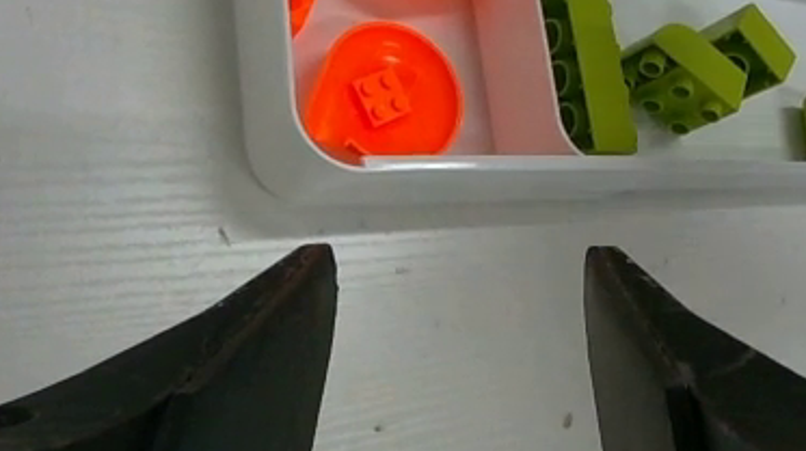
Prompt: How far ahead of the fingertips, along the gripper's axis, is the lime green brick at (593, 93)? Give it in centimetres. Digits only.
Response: 12

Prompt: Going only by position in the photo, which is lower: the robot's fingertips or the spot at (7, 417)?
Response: the spot at (7, 417)

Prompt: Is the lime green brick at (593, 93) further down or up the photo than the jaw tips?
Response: up

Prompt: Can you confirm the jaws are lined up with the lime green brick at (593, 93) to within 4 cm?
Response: no

